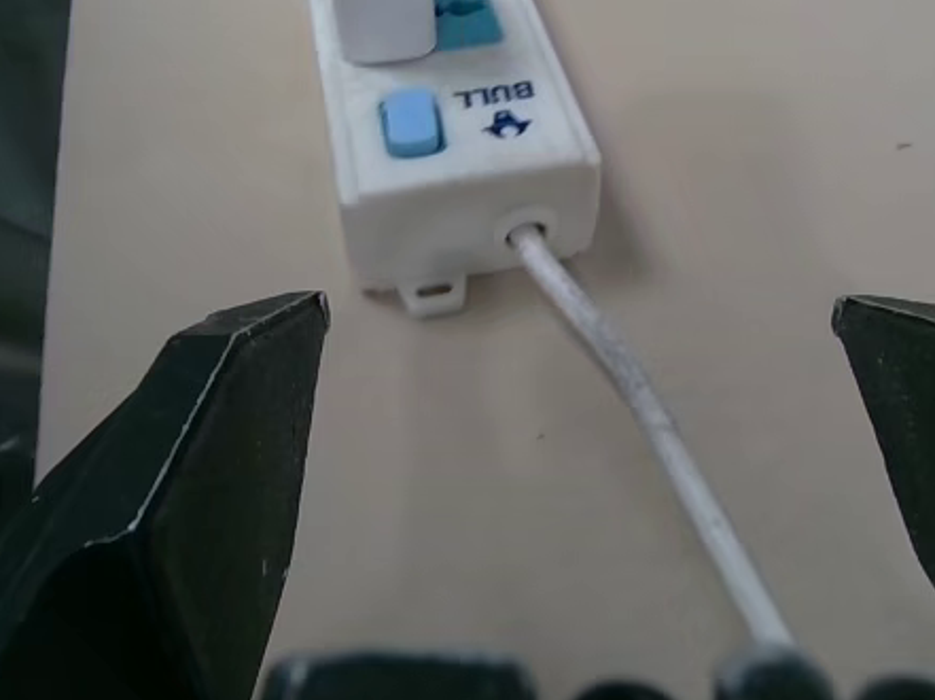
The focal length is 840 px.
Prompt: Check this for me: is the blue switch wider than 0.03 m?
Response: nope

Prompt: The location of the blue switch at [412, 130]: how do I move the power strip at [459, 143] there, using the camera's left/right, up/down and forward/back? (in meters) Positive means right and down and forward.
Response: (-0.009, -0.002, -0.004)

